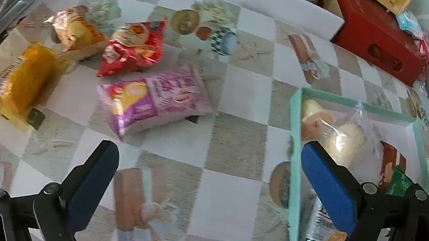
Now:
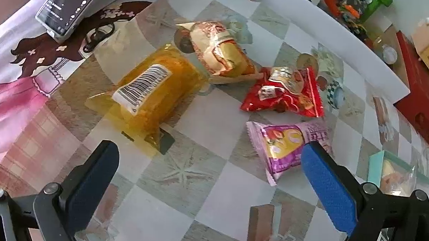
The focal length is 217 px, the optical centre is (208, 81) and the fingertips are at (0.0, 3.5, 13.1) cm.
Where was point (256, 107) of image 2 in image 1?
[108, 71]
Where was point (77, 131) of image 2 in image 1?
out of view
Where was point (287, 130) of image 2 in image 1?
[130, 84]
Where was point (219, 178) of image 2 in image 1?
[79, 144]
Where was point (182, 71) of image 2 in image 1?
[38, 56]
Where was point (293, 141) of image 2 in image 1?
[134, 94]
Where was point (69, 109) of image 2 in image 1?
out of view
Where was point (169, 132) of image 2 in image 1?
[41, 111]
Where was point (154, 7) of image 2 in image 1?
[33, 14]
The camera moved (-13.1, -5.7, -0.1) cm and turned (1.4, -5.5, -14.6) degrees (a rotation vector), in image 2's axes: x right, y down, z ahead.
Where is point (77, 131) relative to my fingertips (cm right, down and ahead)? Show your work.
In image 1: out of view, so can't triangulate
Depth ≈ 16.8 cm
Right of the camera ≈ -11.9 cm
Down from the camera ≈ 4.6 cm
Offset = (right, down, depth) - fingertips = (-11.9, 4.6, 16.8) - (0.0, 3.5, 13.1) = (-11.9, 1.1, 3.7) cm
Between the fingers? no
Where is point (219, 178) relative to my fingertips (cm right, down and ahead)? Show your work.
In image 1: (79, 144)
Lens distortion: too large to triangulate
Depth ≈ 19.0 cm
Right of the camera ≈ 1.0 cm
Down from the camera ≈ 9.1 cm
Offset = (right, down, depth) - fingertips = (1.0, 9.1, 19.0) - (0.0, 3.5, 13.1) = (1.0, 5.6, 5.9) cm
Between the fingers? no
